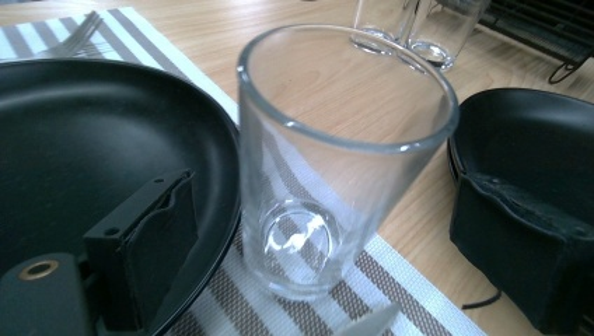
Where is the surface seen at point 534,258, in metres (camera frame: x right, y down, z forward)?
(0.056, 0.021, 0.071)

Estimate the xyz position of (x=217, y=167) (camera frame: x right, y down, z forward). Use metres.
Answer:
(-0.046, 0.000, 0.176)

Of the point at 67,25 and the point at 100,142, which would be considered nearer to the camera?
the point at 100,142

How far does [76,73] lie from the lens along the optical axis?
0.21 metres

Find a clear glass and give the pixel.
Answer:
[336, 174]

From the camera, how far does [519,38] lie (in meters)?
0.35

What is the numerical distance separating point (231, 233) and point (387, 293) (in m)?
0.09

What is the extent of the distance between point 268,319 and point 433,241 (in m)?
0.11

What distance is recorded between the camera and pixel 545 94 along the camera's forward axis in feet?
0.81

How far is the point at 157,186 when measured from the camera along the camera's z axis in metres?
0.09

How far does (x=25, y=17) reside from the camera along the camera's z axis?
0.29m

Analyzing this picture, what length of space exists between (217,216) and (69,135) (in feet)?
0.39

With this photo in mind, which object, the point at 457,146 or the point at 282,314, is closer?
the point at 282,314

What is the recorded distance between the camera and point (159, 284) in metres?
0.07

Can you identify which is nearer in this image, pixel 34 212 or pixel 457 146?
pixel 34 212

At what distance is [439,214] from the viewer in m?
0.20

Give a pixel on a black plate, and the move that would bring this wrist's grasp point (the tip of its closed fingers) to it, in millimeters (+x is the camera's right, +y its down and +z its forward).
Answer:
(84,140), offset (-143, -25, 76)

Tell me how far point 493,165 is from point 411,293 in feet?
0.39

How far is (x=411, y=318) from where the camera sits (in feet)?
0.50
